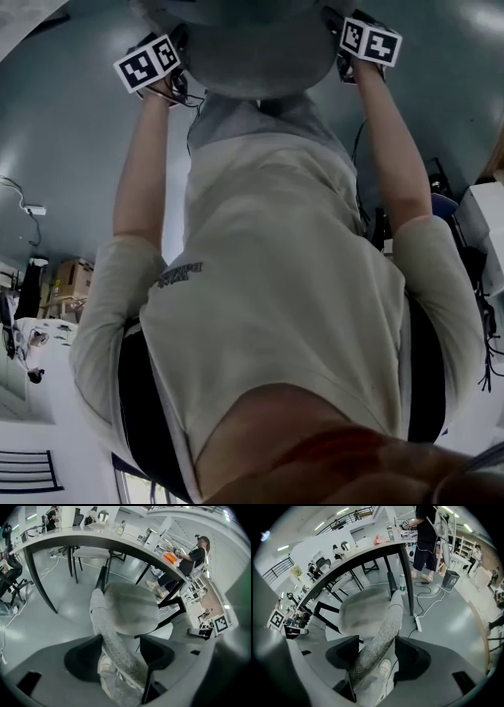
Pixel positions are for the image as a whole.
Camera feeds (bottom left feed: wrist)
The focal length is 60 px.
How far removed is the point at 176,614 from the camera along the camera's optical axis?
350 mm

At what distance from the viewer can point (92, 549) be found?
0.56m

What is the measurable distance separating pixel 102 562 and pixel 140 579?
0.93m

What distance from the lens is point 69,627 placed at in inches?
20.74

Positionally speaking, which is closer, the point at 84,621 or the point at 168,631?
the point at 84,621

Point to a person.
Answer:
[193,557]

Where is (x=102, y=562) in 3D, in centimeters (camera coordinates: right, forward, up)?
(-50.3, 117.6, 98.6)

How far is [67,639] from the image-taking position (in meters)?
0.47

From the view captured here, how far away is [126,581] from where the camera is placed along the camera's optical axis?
1.21 metres

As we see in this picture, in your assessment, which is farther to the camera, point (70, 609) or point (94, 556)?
point (70, 609)

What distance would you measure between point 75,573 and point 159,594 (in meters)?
1.71

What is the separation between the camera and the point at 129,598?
1.298 feet

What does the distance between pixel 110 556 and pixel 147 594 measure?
0.66 metres

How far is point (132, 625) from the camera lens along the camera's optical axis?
1.103ft

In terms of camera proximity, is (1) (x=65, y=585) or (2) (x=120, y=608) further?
(1) (x=65, y=585)

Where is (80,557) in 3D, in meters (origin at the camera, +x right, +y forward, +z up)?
(-0.460, 0.452, 0.517)

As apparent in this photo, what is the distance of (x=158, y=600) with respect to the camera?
1.33 metres

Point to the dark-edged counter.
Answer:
(94, 538)

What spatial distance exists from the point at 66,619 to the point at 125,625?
0.70 meters
